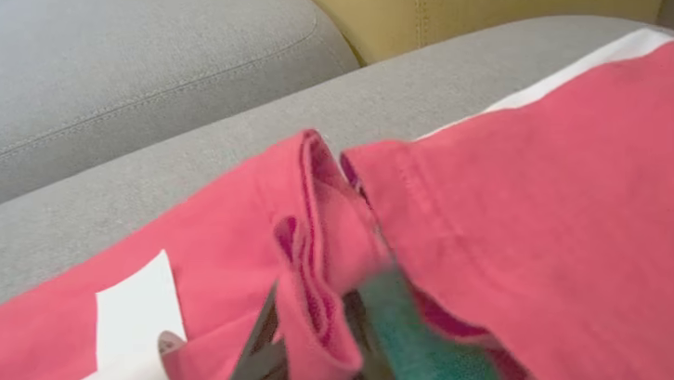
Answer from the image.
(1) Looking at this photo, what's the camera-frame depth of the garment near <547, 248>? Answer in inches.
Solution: 4.4
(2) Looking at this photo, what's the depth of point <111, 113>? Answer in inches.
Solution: 17.0
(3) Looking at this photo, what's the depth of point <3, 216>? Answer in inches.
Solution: 10.2
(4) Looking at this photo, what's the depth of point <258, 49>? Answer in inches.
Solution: 18.5
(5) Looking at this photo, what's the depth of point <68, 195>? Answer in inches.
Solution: 10.2
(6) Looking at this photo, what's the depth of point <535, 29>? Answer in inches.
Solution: 13.5
